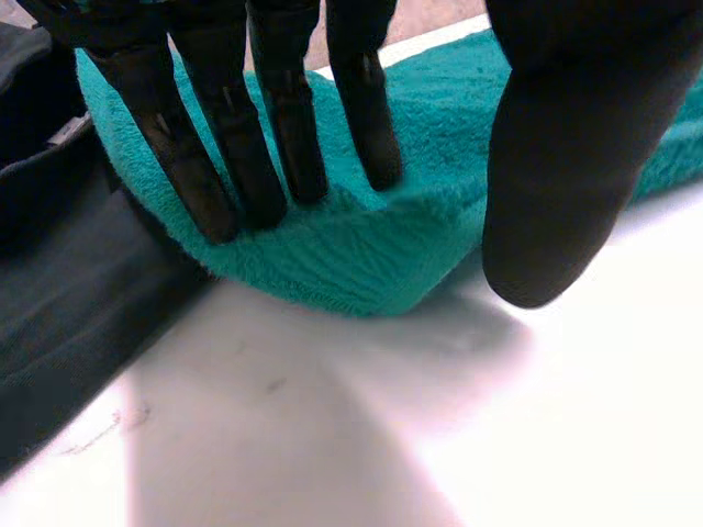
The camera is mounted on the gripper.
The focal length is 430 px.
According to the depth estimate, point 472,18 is 821 millimeters from the camera.
